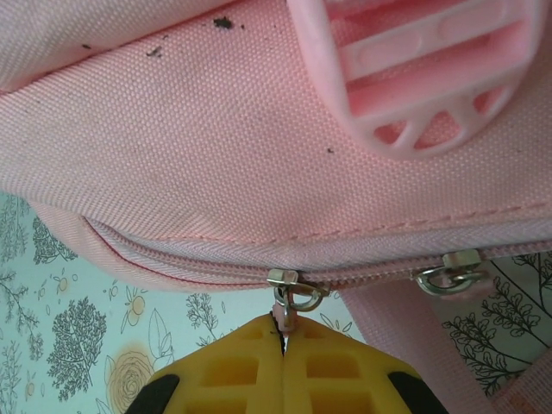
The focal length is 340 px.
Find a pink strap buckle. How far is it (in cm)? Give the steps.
Location: (423, 78)
Endpoints: (310, 79), (521, 79)
Span in the image = 521 − 310 = 211 px
Actual span ≈ 3.2 cm
Depth = focal length × actual span / span in the image = 340 × 3.2 / 211 = 5.2 cm
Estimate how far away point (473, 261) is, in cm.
7.2
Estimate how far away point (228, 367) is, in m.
0.07
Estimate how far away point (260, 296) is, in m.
0.16
